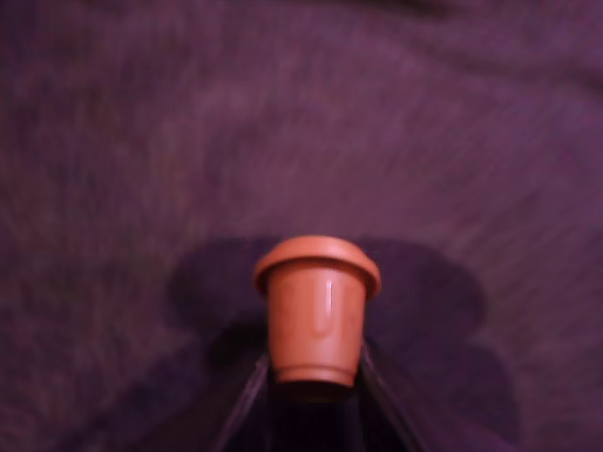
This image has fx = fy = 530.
- What's the range from the camera to the spot at pixel (526, 230)? [cm] Roughly is fine.
- It's roughly 19 cm from the lens.
- distance camera the spot at pixel (150, 217)
[cm] Roughly is fine.
- Around 16 cm.
- How much distance separates the camera from the spot at pixel (547, 89)? [cm] Roughly is fine.
- It's about 24 cm away.
- What's the depth of the spot at pixel (489, 323) in this frame? [cm] Roughly is fine.
- 16 cm or so.
